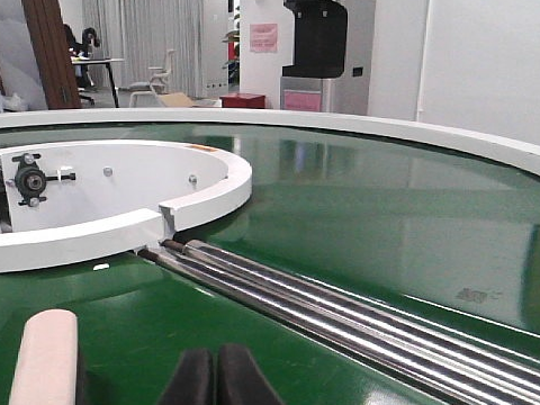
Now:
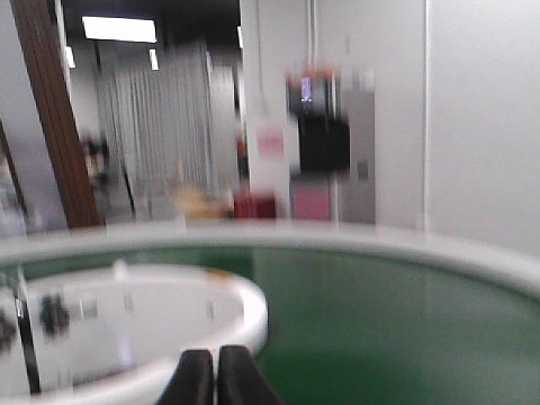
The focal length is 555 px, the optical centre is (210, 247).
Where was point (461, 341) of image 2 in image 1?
[446, 203]
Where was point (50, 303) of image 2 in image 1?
[25, 162]
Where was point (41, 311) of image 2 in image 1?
[16, 172]
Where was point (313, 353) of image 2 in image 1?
[295, 210]
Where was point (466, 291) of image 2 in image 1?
[455, 165]
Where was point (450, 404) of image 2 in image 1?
[430, 251]
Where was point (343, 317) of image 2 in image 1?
[328, 183]
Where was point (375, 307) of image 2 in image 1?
[361, 175]
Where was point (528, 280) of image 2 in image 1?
[519, 155]
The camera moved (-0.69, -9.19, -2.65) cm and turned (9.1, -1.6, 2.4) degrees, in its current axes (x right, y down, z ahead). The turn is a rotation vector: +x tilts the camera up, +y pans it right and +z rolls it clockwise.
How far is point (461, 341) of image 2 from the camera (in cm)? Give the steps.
Same point in image 1: (446, 203)
Lens distortion: small
Corrected for the turn = (446, 203) rotated by (-9.1, 1.6, -2.4) degrees = (464, 281)
Parallax in y = 281 - 341 = -60 px
Pixels from centre = 281 - 247 = 34 px
Depth = (focal length · move down - pixels from centre · move ahead) / parallax = (555 · (-9.19) - 34 · (-2.65)) / (-60) = (-5100.45 - (-90.1)) / (-60) = -5010.35 / (-60) = 83.5 cm
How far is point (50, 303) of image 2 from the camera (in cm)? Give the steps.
Same point in image 1: (25, 162)
Lens distortion: small
Corrected for the turn = (25, 162) rotated by (-9.1, 1.6, -2.4) degrees = (42, 258)
Parallax in y = 258 - 303 = -45 px
Pixels from centre = 258 - 247 = 11 px
Depth = (focal length · move down - pixels from centre · move ahead) / parallax = (555 · (-9.19) - 11 · (-2.65)) / (-45) = (-5100.45 - (-29.15)) / (-45) = -5071.3 / (-45) = 112.7 cm
